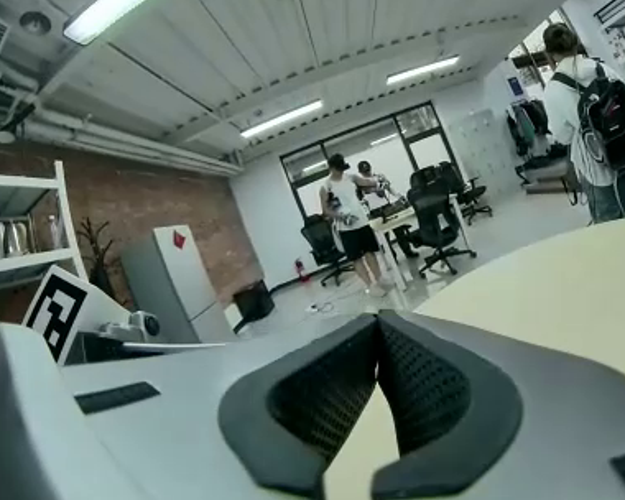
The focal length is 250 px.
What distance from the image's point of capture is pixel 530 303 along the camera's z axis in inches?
17.03

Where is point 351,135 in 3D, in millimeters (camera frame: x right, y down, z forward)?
(660, -2107, 4257)

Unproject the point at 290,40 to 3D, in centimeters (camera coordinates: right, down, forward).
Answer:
(-34.9, -210.6, 203.6)

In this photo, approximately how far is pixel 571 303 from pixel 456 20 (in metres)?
3.827

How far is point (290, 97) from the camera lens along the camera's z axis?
337.8 cm

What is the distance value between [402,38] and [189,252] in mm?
3656

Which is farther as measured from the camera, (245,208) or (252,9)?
(245,208)

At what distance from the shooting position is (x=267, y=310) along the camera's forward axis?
4112 millimetres

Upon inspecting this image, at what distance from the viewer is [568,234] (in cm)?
52.2

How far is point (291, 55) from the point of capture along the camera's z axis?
7.595ft

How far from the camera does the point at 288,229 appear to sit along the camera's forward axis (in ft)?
15.955

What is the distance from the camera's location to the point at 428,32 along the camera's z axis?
2270 millimetres

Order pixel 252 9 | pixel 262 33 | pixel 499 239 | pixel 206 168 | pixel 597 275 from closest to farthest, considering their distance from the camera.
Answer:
pixel 597 275 < pixel 252 9 < pixel 262 33 < pixel 499 239 < pixel 206 168

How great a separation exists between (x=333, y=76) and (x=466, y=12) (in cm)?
207.1

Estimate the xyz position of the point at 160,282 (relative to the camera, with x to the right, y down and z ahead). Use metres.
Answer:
(-1.373, 0.332, 2.246)

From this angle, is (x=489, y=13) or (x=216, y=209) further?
(x=216, y=209)

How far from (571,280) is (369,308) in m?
2.369

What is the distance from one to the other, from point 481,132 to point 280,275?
4892 mm

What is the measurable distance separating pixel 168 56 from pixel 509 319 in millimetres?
2869

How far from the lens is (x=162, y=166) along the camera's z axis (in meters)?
3.320

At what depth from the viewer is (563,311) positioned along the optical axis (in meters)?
0.348

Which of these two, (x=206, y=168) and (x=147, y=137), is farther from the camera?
(x=206, y=168)

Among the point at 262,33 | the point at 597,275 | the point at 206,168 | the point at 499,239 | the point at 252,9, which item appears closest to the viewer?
the point at 597,275
